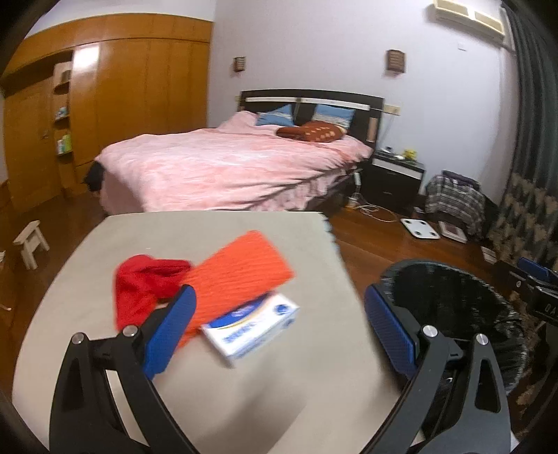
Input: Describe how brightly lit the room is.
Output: The room is brightly lit.
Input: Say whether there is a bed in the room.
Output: Yes, there is a bed in the room.
Input: The point at 460,195 is how far from the camera?
Output: 1417mm.
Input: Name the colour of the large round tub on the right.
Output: The large round tub is black.
